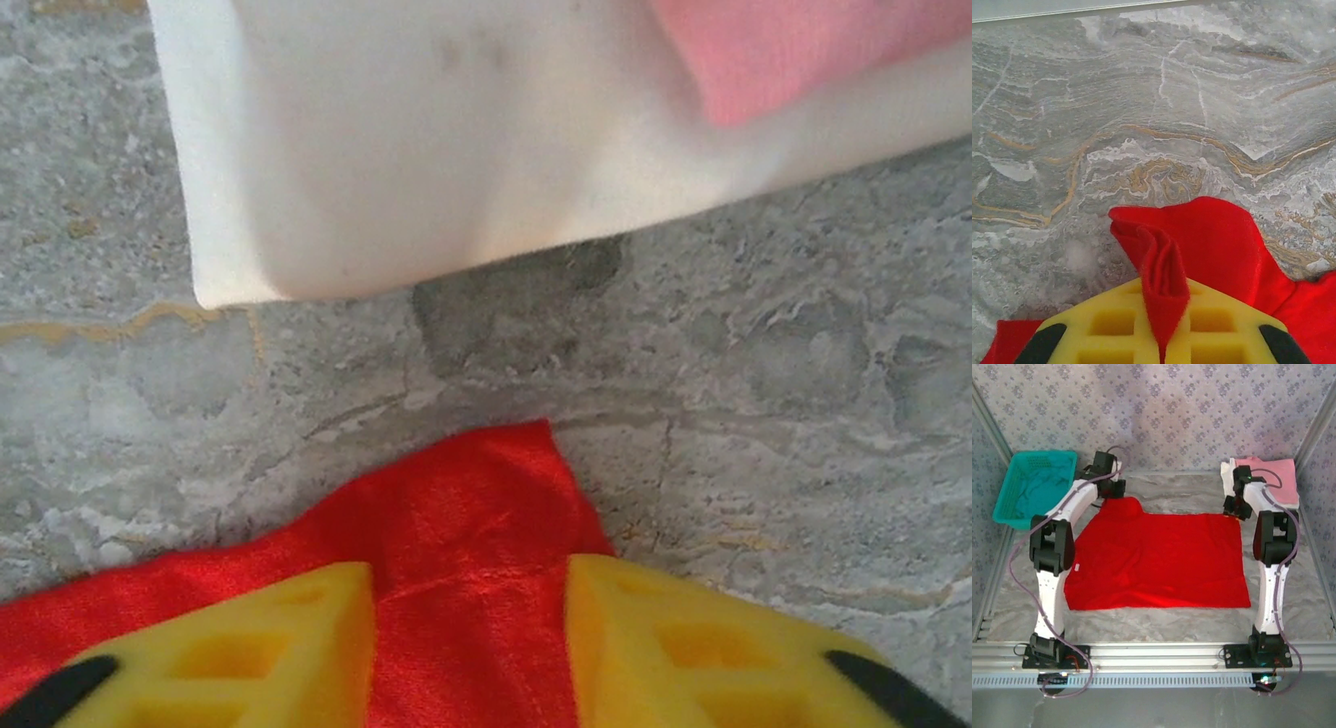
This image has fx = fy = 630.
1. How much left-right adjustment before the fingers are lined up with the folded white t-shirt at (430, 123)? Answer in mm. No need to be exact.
left: 4
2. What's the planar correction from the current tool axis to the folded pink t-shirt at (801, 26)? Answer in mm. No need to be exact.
right: 25, up: 74
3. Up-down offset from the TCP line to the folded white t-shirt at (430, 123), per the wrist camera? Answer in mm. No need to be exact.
up: 65
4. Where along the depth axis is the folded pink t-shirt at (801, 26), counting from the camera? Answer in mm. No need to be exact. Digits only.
48
